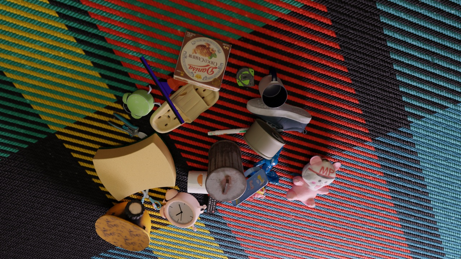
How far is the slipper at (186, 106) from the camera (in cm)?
108.1
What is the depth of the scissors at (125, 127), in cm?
113.7
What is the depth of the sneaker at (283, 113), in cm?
110.3
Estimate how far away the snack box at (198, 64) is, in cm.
99.8
